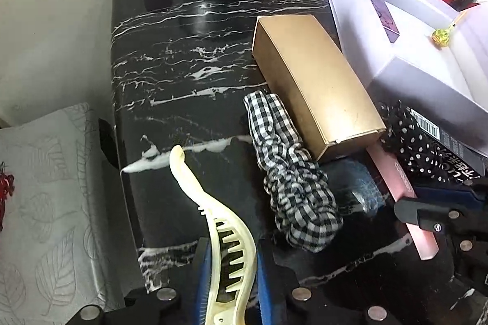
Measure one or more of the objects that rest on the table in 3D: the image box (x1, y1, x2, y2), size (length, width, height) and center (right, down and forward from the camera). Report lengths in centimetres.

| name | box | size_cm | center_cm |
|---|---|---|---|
| black white checkered scrunchie | [244, 91, 342, 252] | [8.9, 3.1, 3.2] | [2.4, 0.3, 13.4] |
| brown cardboard box | [252, 15, 385, 161] | [9.9, 4.6, 3.8] | [4.2, -4.8, 15.3] |

